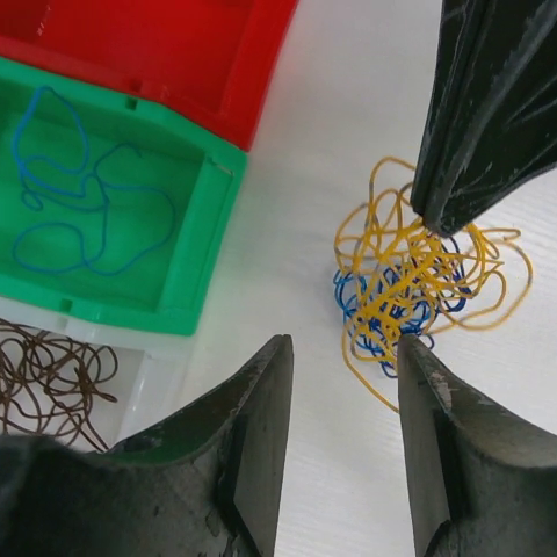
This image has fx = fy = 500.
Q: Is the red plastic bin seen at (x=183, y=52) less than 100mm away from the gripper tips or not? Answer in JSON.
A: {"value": false}
